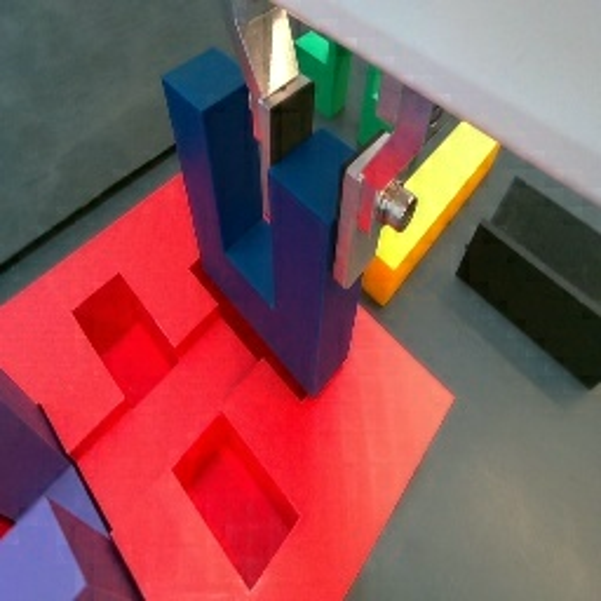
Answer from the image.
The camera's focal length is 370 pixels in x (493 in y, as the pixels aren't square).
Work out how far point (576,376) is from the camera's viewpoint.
Roughly 28.4 centimeters.
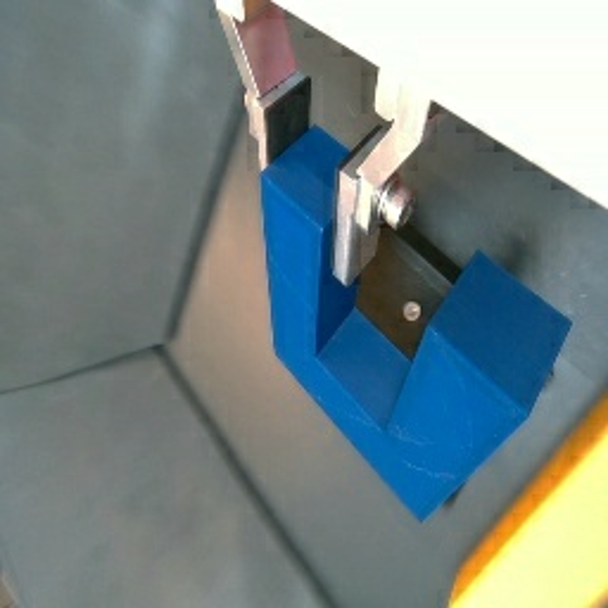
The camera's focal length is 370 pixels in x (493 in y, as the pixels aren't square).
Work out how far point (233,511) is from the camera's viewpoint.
Roughly 34.2 centimeters.
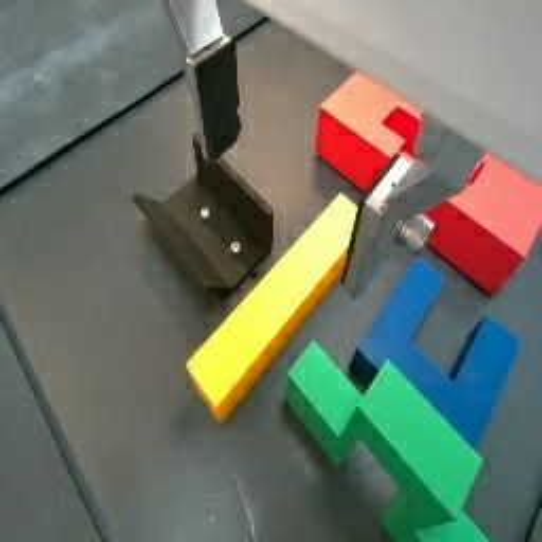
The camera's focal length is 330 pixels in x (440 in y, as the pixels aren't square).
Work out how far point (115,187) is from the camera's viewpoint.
Roughly 39.4 centimeters.
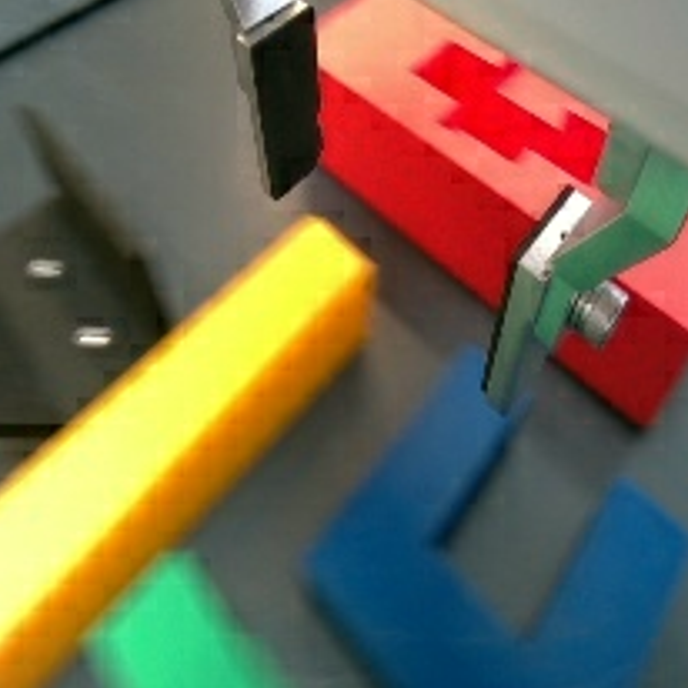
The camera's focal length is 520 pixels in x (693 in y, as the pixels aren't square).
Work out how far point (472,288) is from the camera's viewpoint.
Roughly 27.1 centimeters.
